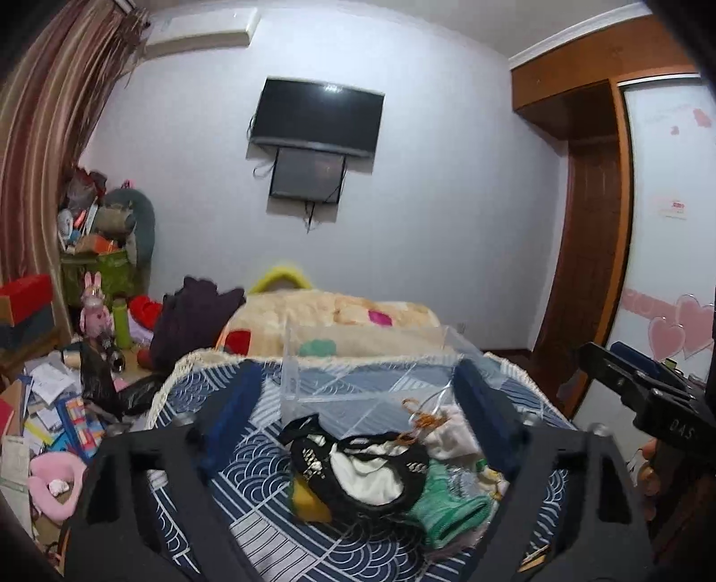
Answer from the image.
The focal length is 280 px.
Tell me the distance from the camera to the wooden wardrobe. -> Around 1.55 m.
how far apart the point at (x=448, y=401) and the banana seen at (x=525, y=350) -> Not found.
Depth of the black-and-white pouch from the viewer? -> Around 0.18 m.
